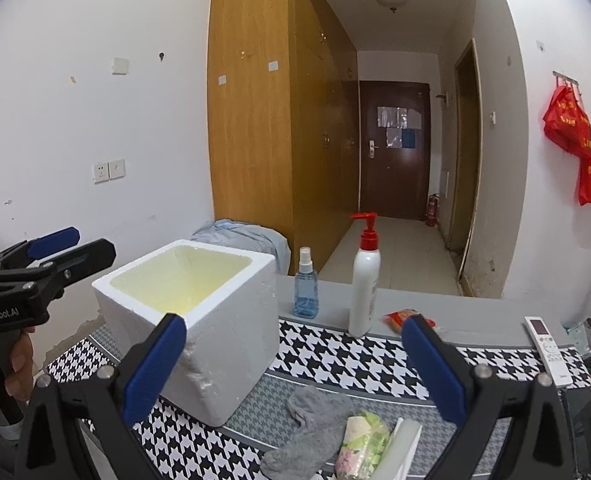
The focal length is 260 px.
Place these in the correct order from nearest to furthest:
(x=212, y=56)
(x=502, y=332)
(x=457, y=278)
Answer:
1. (x=502, y=332)
2. (x=212, y=56)
3. (x=457, y=278)

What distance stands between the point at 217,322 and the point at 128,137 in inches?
47.90

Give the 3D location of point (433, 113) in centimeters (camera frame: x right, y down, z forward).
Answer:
(194.7, -178.0, 297.1)

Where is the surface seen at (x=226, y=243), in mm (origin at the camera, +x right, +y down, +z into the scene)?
(-387, 19, 1428)

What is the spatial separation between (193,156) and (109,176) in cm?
59.8

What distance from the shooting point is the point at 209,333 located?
0.215 meters

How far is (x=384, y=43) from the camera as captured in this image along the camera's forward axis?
2630 mm

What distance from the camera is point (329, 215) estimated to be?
229.4 centimetres

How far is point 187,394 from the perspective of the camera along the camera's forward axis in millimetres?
223

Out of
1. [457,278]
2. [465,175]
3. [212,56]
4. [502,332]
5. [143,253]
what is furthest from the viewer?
[465,175]

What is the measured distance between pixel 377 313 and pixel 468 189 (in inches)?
97.17

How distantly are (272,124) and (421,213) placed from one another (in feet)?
9.701

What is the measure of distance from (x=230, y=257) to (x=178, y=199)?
124.3 centimetres

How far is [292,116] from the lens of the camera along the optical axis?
1.334m

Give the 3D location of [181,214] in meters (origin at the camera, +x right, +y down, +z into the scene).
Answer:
(-0.677, -0.155, 1.445)

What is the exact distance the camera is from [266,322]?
320mm

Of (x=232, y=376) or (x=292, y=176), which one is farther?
(x=292, y=176)

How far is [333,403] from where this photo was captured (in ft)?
0.882

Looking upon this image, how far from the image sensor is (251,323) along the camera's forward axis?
0.284m

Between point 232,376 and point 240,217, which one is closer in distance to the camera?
point 232,376

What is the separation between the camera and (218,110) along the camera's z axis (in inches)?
57.43

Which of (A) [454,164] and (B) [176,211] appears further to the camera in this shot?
(A) [454,164]

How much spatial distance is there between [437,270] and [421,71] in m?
2.818
